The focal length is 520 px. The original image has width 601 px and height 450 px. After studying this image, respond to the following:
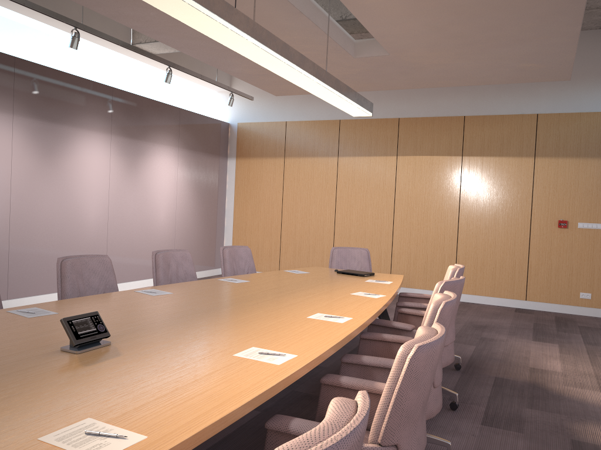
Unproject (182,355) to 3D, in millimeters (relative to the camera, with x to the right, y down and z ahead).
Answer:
(-500, 552, 2201)

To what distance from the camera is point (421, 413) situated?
1.91 meters

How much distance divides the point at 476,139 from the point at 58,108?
6.23 metres

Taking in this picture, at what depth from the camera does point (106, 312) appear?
2.96 m

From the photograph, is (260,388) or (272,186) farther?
(272,186)

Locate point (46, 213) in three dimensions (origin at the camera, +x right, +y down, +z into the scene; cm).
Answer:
(-326, -15, 669)

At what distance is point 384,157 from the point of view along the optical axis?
29.7 ft

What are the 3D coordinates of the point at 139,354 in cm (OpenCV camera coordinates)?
(-67, 54, 218)

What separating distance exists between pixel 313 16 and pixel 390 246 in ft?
16.7

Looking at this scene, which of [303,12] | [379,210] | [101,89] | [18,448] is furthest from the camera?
[379,210]

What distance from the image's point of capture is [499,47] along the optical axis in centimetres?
517

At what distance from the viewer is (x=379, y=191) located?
359 inches

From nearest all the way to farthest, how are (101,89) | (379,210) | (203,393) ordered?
1. (203,393)
2. (101,89)
3. (379,210)

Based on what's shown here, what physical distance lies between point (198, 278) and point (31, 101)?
4425 millimetres

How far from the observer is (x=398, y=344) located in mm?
3252

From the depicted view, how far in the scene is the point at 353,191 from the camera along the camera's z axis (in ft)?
30.6

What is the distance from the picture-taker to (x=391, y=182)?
902cm

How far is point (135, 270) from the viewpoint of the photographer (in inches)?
324

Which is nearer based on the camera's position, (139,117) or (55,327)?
(55,327)

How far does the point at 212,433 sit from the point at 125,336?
1.09 m

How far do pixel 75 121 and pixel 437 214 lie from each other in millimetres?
5715

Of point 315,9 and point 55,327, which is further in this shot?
point 315,9

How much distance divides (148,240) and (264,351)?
21.5 feet
